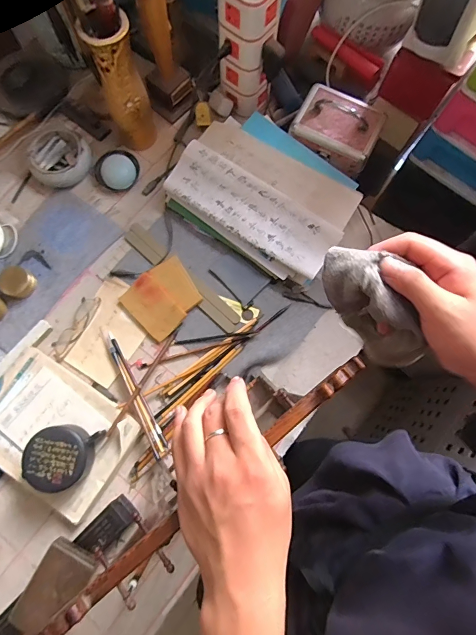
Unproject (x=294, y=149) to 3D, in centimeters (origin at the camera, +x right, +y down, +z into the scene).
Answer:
(11.2, -33.3, 71.9)

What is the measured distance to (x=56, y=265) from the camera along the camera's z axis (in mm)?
727

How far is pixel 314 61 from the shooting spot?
82.8 centimetres

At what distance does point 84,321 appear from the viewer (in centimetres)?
69.8

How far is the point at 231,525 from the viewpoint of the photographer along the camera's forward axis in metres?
0.267

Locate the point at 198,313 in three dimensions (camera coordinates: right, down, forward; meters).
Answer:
(-0.076, -0.007, 0.697)

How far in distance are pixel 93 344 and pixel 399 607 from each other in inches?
23.57

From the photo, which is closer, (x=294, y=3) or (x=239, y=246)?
(x=239, y=246)

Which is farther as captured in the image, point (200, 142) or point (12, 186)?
point (12, 186)

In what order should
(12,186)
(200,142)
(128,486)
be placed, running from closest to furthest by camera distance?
(128,486), (200,142), (12,186)

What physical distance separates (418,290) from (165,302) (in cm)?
49.4

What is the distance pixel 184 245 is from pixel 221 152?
0.196 meters

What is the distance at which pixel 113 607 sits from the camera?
60.4 centimetres

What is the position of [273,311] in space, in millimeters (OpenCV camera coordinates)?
(68, -12, 704)

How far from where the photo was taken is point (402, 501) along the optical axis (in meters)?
0.400

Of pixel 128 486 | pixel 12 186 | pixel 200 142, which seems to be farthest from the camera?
pixel 12 186

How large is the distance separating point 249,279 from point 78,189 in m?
0.409

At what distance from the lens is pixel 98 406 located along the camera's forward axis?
2.126 ft

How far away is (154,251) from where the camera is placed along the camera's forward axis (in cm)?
72.9

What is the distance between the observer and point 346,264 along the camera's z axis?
0.302 metres

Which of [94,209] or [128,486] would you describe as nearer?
[128,486]

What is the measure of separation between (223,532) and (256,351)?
412 millimetres

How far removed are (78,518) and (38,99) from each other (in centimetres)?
86.7
